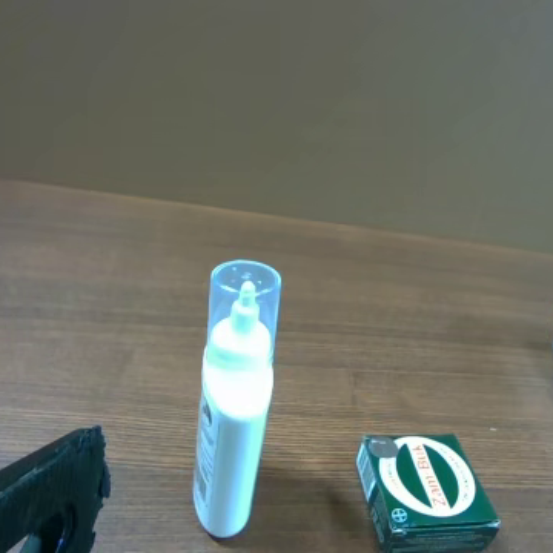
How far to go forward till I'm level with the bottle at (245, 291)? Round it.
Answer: 0.10 meters
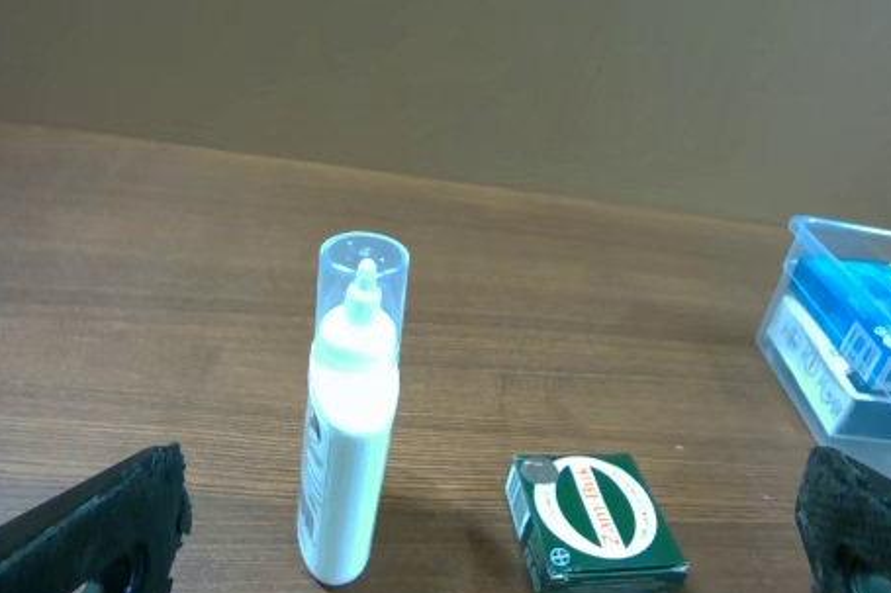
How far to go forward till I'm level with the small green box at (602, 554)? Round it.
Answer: 0.11 meters
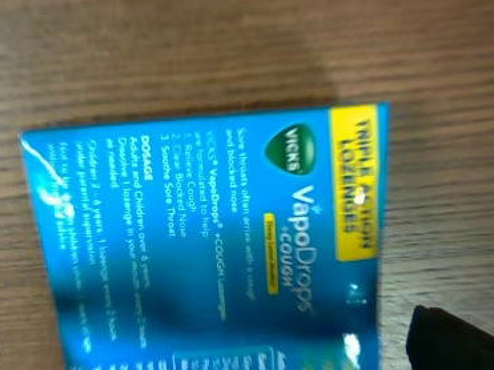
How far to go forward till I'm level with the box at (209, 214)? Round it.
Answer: 0.01 meters
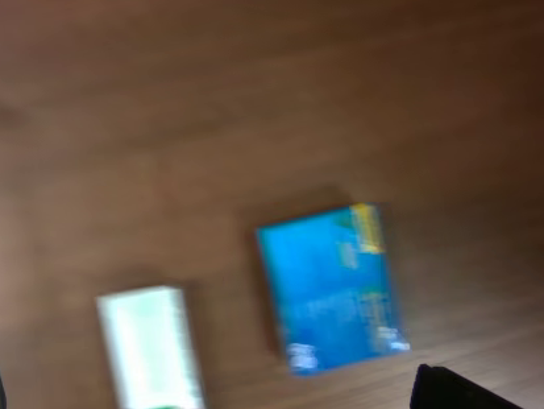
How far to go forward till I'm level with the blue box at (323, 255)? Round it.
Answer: 0.20 meters
